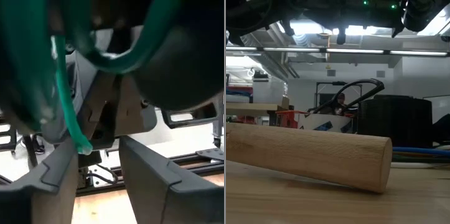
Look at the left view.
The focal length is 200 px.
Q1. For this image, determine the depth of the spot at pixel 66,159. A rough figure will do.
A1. 7 centimeters

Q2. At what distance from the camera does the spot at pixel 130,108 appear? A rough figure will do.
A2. 11 centimeters

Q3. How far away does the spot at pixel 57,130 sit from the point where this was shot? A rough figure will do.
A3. 12 centimeters

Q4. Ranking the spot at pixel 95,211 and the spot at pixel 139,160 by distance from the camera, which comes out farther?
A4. The spot at pixel 95,211

